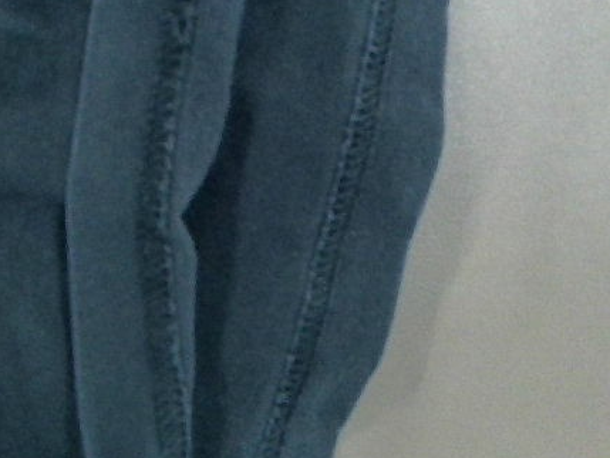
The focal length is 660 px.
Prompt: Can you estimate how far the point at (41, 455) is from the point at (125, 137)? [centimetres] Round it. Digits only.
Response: 7

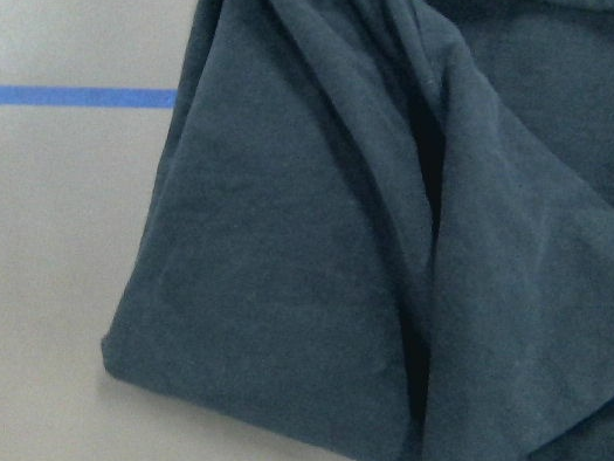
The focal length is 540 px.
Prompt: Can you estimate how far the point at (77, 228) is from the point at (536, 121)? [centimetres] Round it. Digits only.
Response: 22

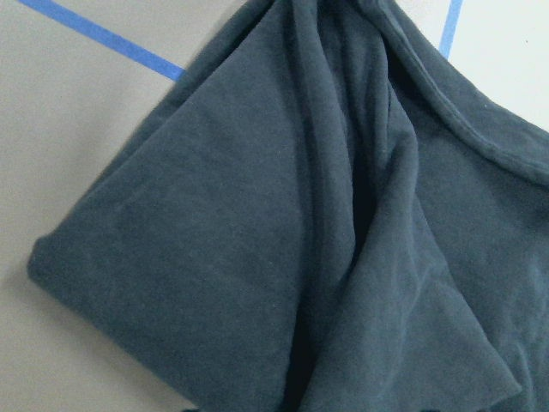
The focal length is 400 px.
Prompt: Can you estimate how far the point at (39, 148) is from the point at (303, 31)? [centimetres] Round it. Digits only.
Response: 16

